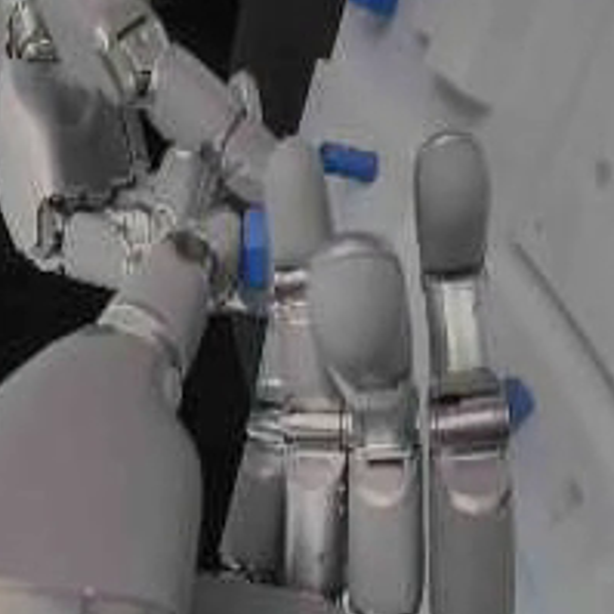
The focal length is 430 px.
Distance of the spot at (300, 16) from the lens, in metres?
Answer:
0.410
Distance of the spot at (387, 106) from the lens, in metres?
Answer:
0.270
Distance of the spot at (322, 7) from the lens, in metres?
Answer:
0.367
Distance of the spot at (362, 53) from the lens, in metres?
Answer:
0.297
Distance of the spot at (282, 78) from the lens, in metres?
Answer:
0.457
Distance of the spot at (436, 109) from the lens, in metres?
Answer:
0.232
